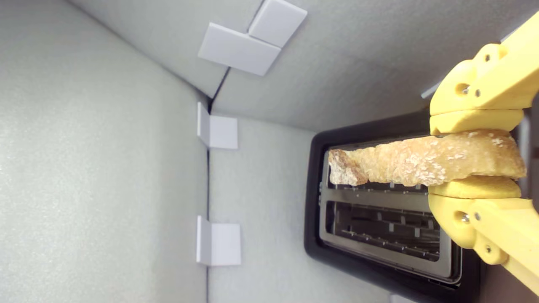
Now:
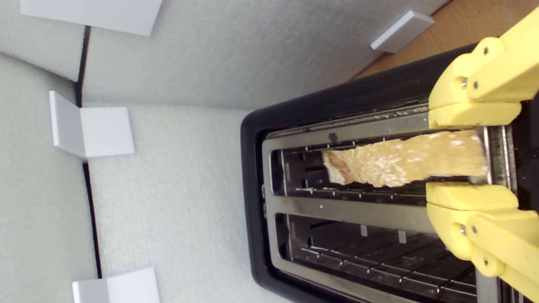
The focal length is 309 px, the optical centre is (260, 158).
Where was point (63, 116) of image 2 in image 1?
[203, 118]
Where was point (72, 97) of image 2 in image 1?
[207, 108]
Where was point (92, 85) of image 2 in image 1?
[220, 102]
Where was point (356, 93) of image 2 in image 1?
[389, 125]
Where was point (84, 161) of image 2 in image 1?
[208, 149]
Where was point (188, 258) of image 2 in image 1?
[260, 226]
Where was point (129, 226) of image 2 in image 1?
[227, 195]
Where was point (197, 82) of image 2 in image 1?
[285, 107]
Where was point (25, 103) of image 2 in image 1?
[186, 108]
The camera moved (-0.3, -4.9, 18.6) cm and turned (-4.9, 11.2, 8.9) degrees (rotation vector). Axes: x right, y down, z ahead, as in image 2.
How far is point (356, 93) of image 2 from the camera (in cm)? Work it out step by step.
In image 1: (389, 125)
Lens distortion: small
Corrected for the turn = (389, 125) rotated by (4.9, -11.2, -8.9) degrees = (316, 86)
Shift in x = 316 - 356 = -40 px
Pixels from centre = 316 - 260 = 56 px
Depth = (focal length * move right - pixels from centre * move ahead) / shift = (309 * (-0.3) - 56 * 18.6) / (-40) = (-92.7 - 1041.6) / (-40) = -1134.3 / (-40) = 28.4 cm
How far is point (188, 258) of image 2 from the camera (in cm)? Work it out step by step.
In image 1: (260, 226)
Lens distortion: small
Corrected for the turn = (260, 226) rotated by (4.9, -11.2, -8.9) degrees = (208, 204)
Shift in y = 204 - 258 = -54 px
Pixels from centre = 204 - 158 = 46 px
Depth = (focal length * move down - pixels from centre * move ahead) / shift = (309 * (-4.9) - 46 * 18.6) / (-54) = (-1514.1 - 855.6) / (-54) = -2369.7 / (-54) = 43.9 cm
